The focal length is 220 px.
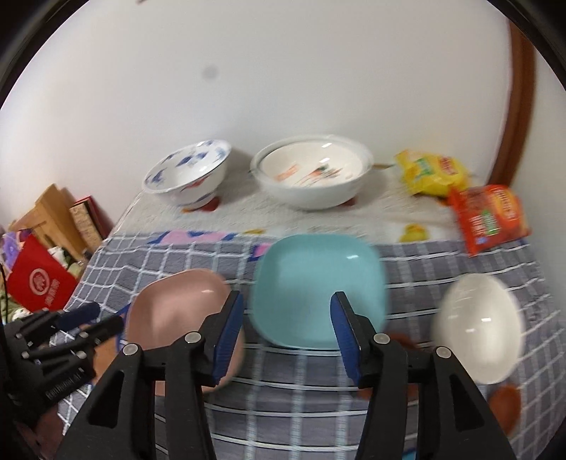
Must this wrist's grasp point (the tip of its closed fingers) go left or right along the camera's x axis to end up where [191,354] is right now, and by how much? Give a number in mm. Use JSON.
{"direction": "left", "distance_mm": 35}

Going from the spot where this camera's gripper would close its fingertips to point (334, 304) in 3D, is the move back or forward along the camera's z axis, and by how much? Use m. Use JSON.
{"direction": "back", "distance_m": 0.024}

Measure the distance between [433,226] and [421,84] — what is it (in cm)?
29.6

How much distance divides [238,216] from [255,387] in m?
0.263

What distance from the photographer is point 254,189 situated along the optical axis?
0.406 m

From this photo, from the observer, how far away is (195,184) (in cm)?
31.4

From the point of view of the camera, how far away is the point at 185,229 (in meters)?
0.343

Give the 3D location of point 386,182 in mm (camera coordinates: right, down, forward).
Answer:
(192, -113, 380)

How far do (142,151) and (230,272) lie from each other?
0.431 metres

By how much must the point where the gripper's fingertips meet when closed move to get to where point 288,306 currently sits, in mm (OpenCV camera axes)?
(0, 37, 110)

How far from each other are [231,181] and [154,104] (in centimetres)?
26.9

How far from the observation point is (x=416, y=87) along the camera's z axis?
0.978ft

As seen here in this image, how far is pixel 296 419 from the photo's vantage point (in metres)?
0.153

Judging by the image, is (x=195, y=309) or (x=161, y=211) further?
(x=161, y=211)

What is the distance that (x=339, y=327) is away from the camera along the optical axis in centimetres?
9.5

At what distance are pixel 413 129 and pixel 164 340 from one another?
576 millimetres

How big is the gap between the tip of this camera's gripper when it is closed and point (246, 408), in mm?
133

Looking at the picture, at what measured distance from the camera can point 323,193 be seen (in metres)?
0.285

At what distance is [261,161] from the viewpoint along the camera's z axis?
0.363m

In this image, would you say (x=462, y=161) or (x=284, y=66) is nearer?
(x=284, y=66)

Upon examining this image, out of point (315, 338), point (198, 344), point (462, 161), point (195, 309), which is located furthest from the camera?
point (462, 161)

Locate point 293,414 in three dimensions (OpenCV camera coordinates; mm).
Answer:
(5, 161, 156)

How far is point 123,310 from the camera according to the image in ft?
0.786

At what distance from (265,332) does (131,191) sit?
1.960 feet

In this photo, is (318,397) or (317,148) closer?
(318,397)

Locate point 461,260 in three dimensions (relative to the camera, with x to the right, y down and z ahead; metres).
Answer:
(0.250, 0.027, 0.240)

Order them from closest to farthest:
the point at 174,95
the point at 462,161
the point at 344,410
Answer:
the point at 344,410 → the point at 174,95 → the point at 462,161
